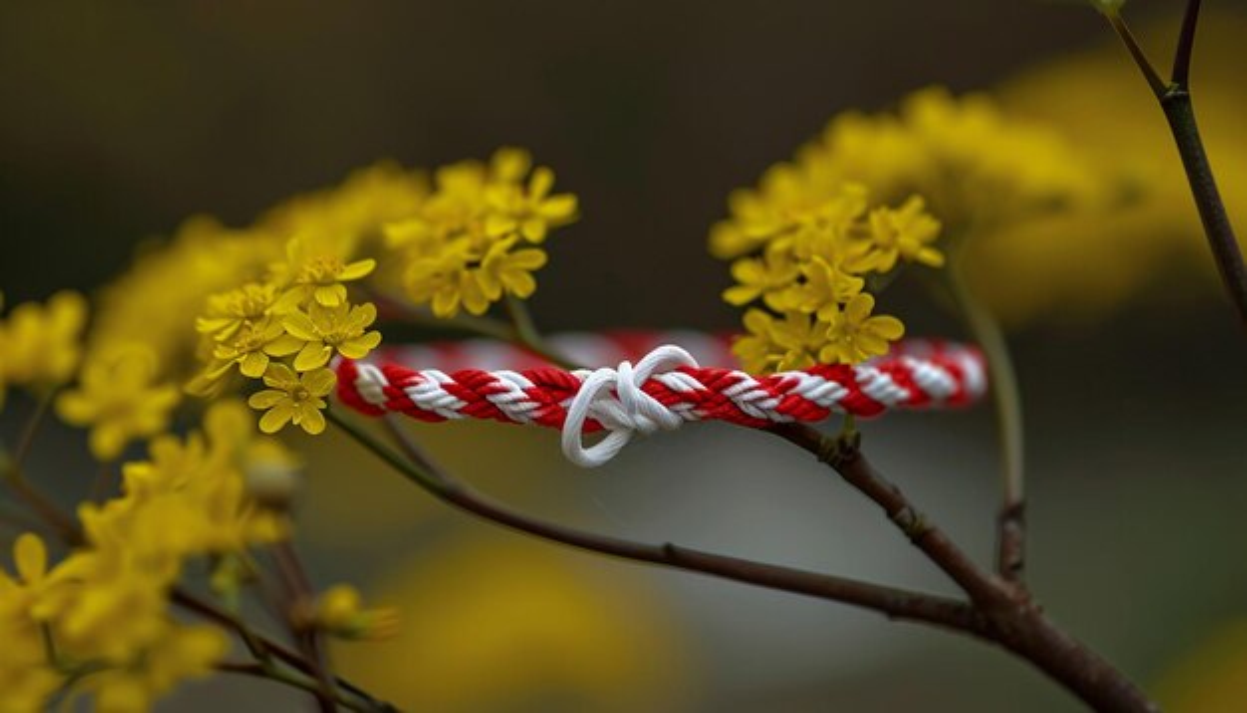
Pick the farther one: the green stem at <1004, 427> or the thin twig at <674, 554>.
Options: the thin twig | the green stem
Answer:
the green stem
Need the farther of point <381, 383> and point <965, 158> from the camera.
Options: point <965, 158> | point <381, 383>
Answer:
point <965, 158>
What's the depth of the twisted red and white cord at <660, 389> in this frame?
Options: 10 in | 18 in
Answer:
10 in
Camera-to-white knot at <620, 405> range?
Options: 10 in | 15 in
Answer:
10 in
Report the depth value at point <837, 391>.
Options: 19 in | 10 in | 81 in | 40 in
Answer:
10 in
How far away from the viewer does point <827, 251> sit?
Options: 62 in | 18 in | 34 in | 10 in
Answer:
10 in
